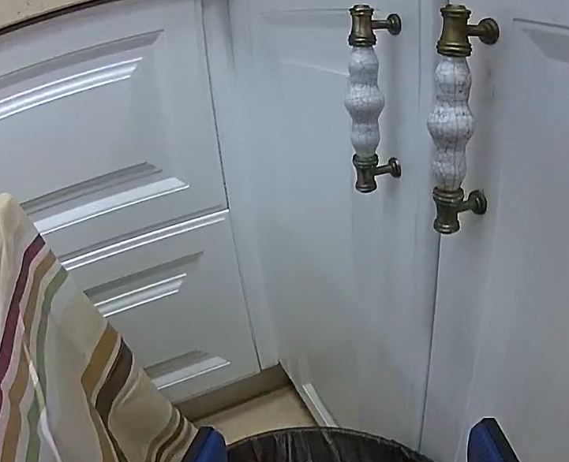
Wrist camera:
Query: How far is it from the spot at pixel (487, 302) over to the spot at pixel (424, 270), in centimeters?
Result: 6.1 cm
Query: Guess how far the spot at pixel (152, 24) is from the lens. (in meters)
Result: 0.534 m
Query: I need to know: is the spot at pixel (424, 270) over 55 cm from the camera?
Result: nope
